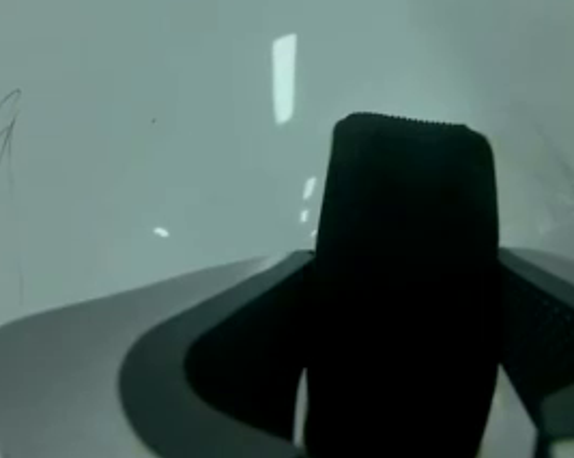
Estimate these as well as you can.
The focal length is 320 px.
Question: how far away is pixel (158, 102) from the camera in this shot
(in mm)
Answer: around 132 millimetres

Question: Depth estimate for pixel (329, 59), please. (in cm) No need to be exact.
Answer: around 12 centimetres

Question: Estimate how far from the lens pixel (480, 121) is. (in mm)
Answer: around 107 millimetres

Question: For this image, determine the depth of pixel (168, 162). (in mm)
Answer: around 129 millimetres

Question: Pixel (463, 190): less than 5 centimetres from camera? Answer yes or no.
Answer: no

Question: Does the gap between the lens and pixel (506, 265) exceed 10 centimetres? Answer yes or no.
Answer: no

